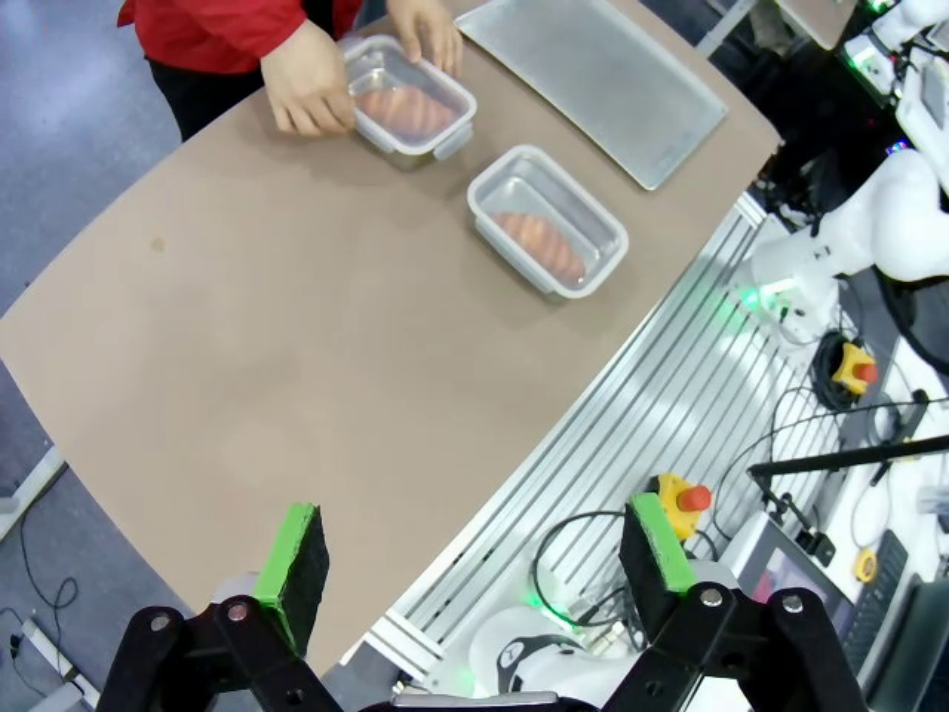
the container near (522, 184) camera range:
685 mm
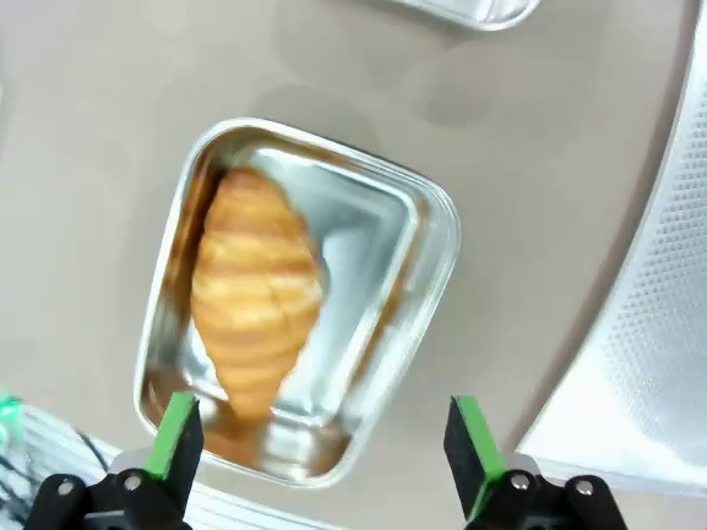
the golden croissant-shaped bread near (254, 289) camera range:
216 mm
